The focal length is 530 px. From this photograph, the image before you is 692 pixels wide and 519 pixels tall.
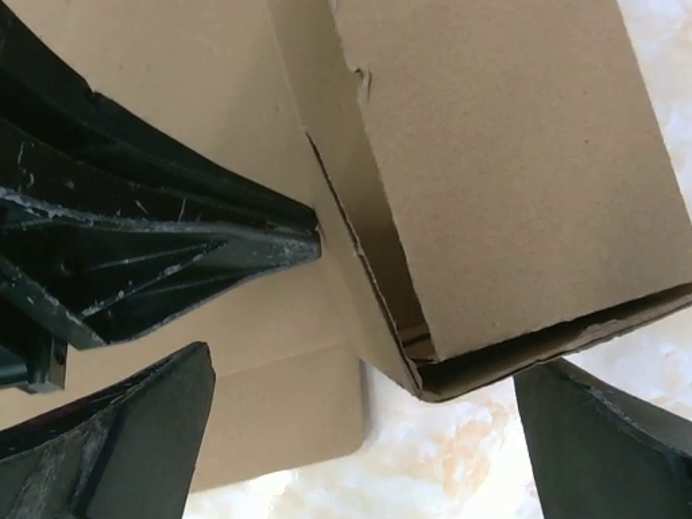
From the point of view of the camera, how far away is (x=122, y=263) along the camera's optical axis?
6.44 inches

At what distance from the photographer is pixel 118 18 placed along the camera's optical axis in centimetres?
32.6

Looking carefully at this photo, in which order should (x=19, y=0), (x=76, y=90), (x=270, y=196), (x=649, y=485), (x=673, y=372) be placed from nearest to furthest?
(x=649, y=485) < (x=76, y=90) < (x=270, y=196) < (x=673, y=372) < (x=19, y=0)

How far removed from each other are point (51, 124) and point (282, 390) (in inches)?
7.51

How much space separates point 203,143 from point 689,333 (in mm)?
285

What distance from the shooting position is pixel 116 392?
105 mm

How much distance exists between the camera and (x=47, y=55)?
0.142 meters

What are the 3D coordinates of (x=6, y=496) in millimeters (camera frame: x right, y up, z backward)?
(-41, -29, -65)

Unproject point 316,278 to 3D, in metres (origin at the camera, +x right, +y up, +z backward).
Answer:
(-0.016, -0.011, -0.295)

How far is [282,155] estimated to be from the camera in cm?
30.3

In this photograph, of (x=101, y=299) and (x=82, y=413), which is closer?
(x=82, y=413)

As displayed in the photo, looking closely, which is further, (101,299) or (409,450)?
(409,450)

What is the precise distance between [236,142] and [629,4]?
8.94 inches

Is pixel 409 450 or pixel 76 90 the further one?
pixel 409 450

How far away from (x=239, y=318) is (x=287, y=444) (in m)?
0.075

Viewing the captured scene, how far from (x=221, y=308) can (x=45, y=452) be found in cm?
22.9

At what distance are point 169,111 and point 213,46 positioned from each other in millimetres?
45

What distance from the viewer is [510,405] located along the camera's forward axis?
0.896 ft

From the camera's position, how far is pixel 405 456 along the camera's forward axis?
280mm

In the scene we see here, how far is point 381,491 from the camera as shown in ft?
0.921

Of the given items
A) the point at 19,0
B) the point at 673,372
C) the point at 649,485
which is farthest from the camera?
the point at 19,0

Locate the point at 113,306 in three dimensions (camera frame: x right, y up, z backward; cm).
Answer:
(-7.4, -1.5, -17.4)

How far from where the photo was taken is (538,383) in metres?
0.125
